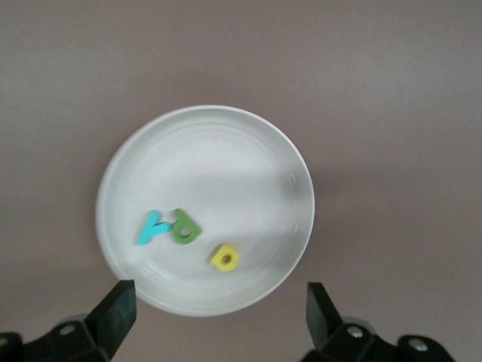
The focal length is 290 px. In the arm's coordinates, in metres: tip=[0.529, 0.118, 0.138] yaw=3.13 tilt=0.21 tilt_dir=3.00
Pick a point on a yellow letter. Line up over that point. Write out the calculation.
Yellow letter: pixel (224, 257)
Spot straight below the gripper: (204, 224)
Gap right in the image ≈ 0.019 m
Gap up in the image ≈ -0.037 m
Image right, in the arm's axes = (cos(yaw), sin(yaw)) = (cos(3.13), sin(3.13)) = (-1.000, 0.012)
Image up, in the arm's axes = (-sin(yaw), cos(yaw)) = (-0.012, -1.000)
Move = gap right * image right + gap up * image up = 0.019 * (-1.000, 0.012) + (-0.037) * (-0.012, -1.000) = (-0.019, 0.037) m
Target = tip + move = (0.529, 0.118) + (-0.019, 0.037) = (0.510, 0.155) m
Length of the move = sqrt((-0.019)^2 + 0.037^2) = 0.042 m
Lined up to begin with (within 0.02 m)? 0.042 >= 0.02, so no
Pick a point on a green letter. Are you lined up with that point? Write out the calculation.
Green letter: pixel (184, 227)
Spot straight below the gripper: (204, 224)
Gap right in the image ≈ -0.019 m
Gap up in the image ≈ -0.001 m
Image right, in the arm's axes = (cos(yaw), sin(yaw)) = (cos(3.13), sin(3.13)) = (-1.000, 0.012)
Image up, in the arm's axes = (-sin(yaw), cos(yaw)) = (-0.012, -1.000)
Move = gap right * image right + gap up * image up = -0.019 * (-1.000, 0.012) + (-0.001) * (-0.012, -1.000) = (0.019, 0.001) m
Target = tip + move = (0.529, 0.118) + (0.019, 0.001) = (0.548, 0.119) m
Length of the move = sqrt(0.019^2 + 0.001^2) = 0.019 m
Lined up (within 0.02 m)? 0.019 < 0.02, so yes
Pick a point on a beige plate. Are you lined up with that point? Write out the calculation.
Beige plate: pixel (212, 167)
Spot straight below the gripper: (204, 224)
Gap right in the image ≈ 0.008 m
Gap up in the image ≈ 0.057 m
Image right, in the arm's axes = (cos(yaw), sin(yaw)) = (cos(3.13), sin(3.13)) = (-1.000, 0.012)
Image up, in the arm's axes = (-sin(yaw), cos(yaw)) = (-0.012, -1.000)
Move = gap right * image right + gap up * image up = 0.008 * (-1.000, 0.012) + 0.057 * (-0.012, -1.000) = (-0.009, -0.057) m
Target = tip + move = (0.529, 0.118) + (-0.009, -0.057) = (0.520, 0.061) m
Length of the move = sqrt((-0.009)^2 + (-0.057)^2) = 0.058 m
Lined up (within 0.02 m)? 0.058 >= 0.02, so no
